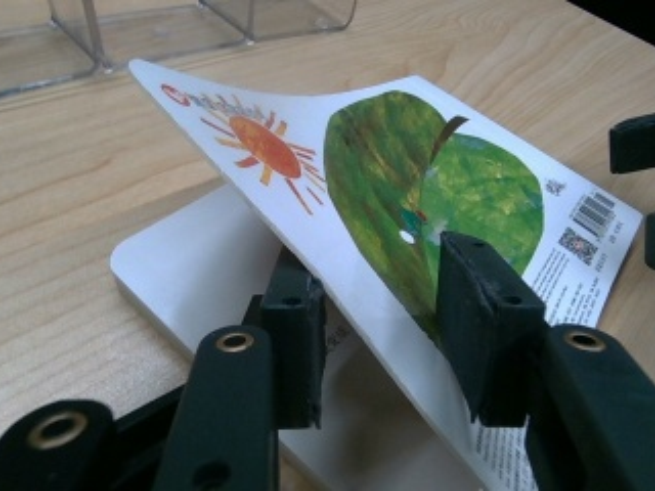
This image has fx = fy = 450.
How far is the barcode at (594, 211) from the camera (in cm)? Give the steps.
Physical size ≈ 1.7 cm
Edge pixels: (579, 202), (610, 222)
Size in pixels = √((610 - 579)² + (222 - 202)²) = 37 px
Depth = focal length · physical size / size in pixels = 450 · 1.7 / 37 = 20.7 cm
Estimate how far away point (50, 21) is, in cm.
22.2
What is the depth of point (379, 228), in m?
0.13
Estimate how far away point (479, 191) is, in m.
0.18
